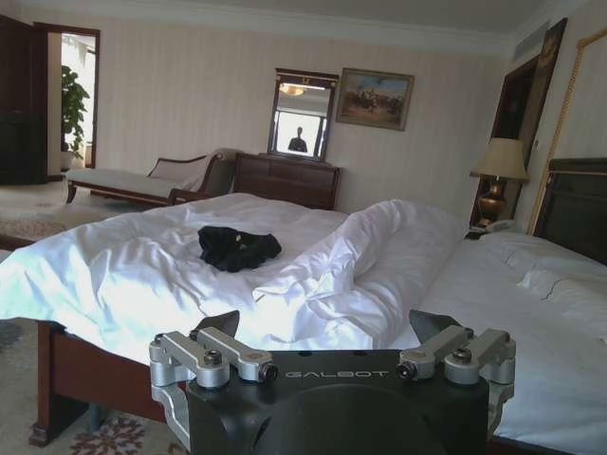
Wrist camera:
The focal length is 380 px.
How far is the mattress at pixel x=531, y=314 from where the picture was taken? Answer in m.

1.229 m or so.

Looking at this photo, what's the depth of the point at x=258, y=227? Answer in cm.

I'd say 165.0 cm.

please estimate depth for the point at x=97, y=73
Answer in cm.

That's 458.8 cm.

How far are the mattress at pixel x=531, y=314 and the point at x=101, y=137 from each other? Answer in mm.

roughly 5068 mm

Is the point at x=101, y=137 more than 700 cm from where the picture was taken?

no

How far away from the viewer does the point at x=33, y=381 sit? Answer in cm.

143.3 cm or so.

